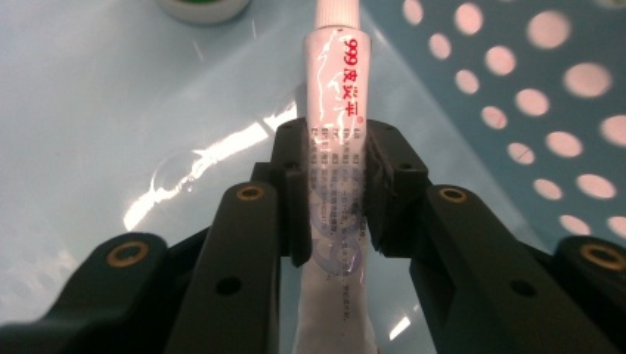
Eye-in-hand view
- Point [582, 50] closer than point [28, 247]?
a) Yes b) No
- a
- What's the camera's distance to point [479, 171]?
a) 2.9 in b) 5.0 in c) 1.7 in
- b
- How far away from the viewer does the white tube near [340, 111] sit?
a) 2.0 in b) 0.7 in c) 3.3 in d) 1.2 in
- c
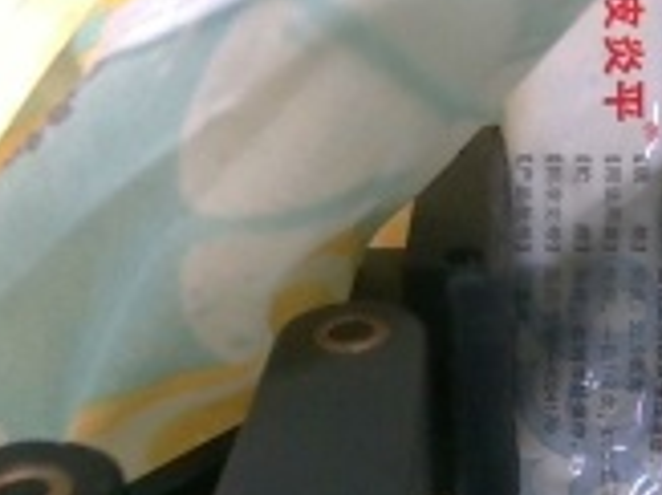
- What's the camera's distance to point [253, 472]?
a) 6.1 in b) 3.9 in c) 1.6 in d) 2.5 in
- d
- How far away from the viewer does the white packet near [615, 87] sit?
a) 6.4 in b) 3.5 in c) 1.9 in d) 1.1 in
- b
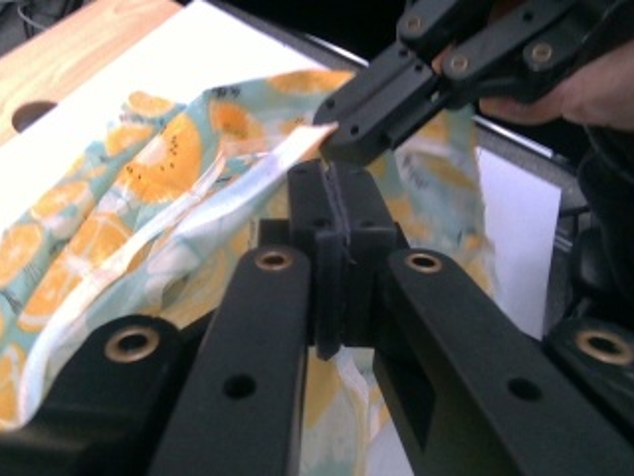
- What's the camera's distance to point [14, 185]?
a) 3.9 in b) 7.2 in c) 24.0 in d) 13.1 in
- d
- How far away from the viewer does point [38, 155] sit?
a) 24.5 in b) 14.0 in
- b
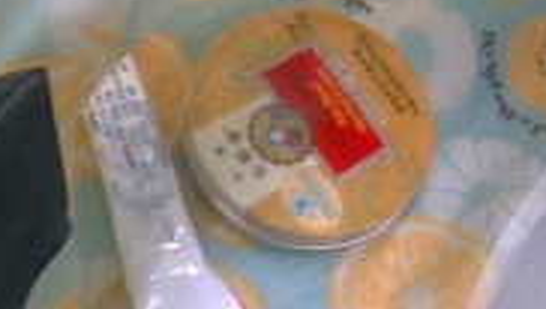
- What's the camera's distance to the round tin near [313, 127]?
a) 7.1 in b) 22.4 in c) 12.6 in d) 4.0 in
- a
- How far away from the viewer does point [25, 241] sit?
a) 3.4 in b) 2.0 in
- a
